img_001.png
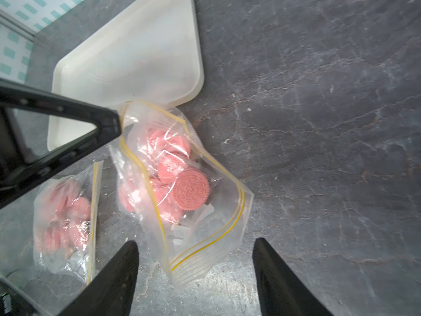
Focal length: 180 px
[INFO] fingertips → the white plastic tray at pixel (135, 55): 14.3 inches
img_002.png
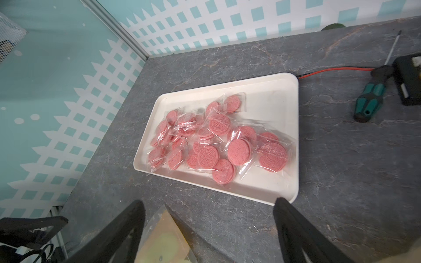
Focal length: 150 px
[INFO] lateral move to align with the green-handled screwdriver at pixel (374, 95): 9.3 inches right
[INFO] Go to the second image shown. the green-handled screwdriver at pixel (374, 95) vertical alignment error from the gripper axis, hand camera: 1.3 inches up
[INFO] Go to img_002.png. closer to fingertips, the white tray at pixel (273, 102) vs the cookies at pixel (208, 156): the cookies
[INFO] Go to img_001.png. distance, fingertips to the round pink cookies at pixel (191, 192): 3.0 inches
